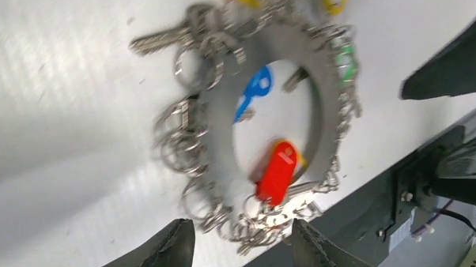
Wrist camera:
- From the viewpoint of someone standing in front of the camera but facing toward the lens, on which side, left or right, does the silver key near (183, 34) sit relative to the red tag near (273, 183)?
A) right
B) left
- A
- If a detector's box slid from the silver key near (183, 34) onto the red tag near (273, 183) by mistake, did it slide left or right?
A) left
B) right
- B
